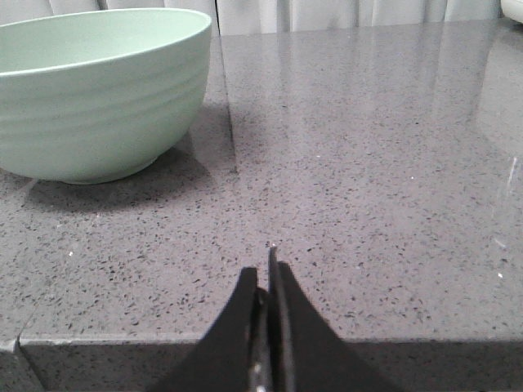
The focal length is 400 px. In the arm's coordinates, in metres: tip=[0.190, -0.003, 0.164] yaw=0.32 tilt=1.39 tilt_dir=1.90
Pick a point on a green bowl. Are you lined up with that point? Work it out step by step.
Green bowl: pixel (102, 87)
Spot straight below the gripper: below the picture
Offset right in the picture ≈ -0.084 m
Offset up in the picture ≈ 0.128 m
Picture right, in the arm's axes = (cos(yaw), sin(yaw)) = (cos(0.32), sin(0.32)) = (0.949, 0.315)
Picture up, in the arm's axes = (-sin(yaw), cos(yaw)) = (-0.315, 0.949)
Move = offset right × picture right + offset up × picture up = -0.084 × (0.949, 0.315) + 0.128 × (-0.315, 0.949) = (-0.120, 0.095) m
Goal = tip + move = (0.190, -0.003) + (-0.120, 0.095) = (0.070, 0.092) m
Distance to move = √((-0.120)² + 0.095²) = 0.153 m
Lined up (within 0.02 m)? 0.153 ≥ 0.02, so no
